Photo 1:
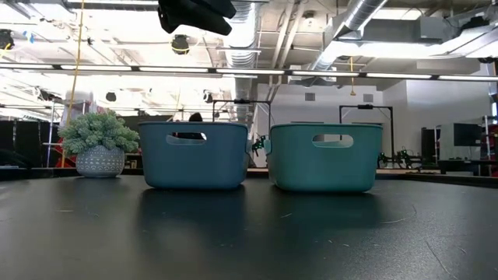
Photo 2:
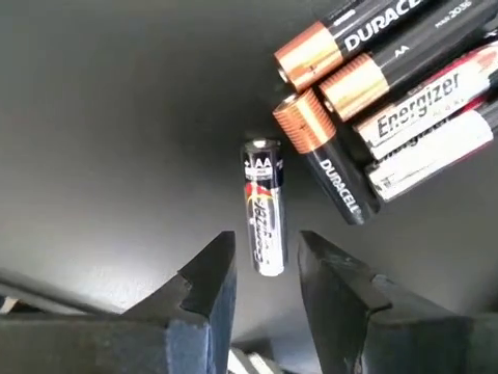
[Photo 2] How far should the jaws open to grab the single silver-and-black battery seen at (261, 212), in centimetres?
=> 1.3 centimeters
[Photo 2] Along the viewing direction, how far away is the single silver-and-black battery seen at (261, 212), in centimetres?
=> 12.0 centimeters
